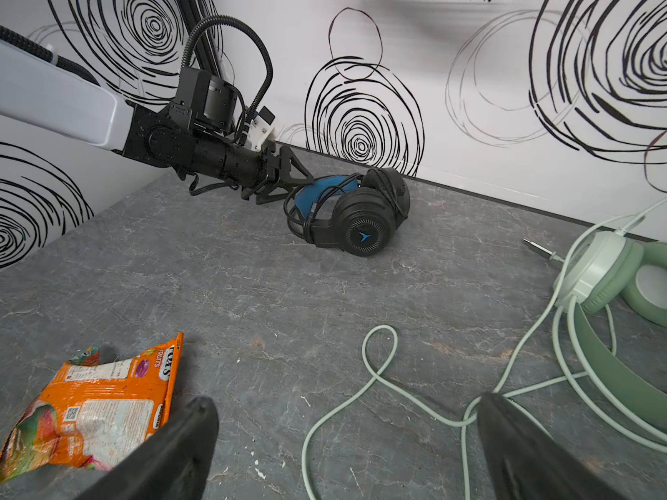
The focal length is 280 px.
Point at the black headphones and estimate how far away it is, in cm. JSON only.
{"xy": [373, 205], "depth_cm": 40.3}
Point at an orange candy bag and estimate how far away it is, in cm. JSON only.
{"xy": [101, 407], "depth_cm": 28.0}
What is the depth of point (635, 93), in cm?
39.6
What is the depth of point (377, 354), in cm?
35.1
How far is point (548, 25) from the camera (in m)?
0.401
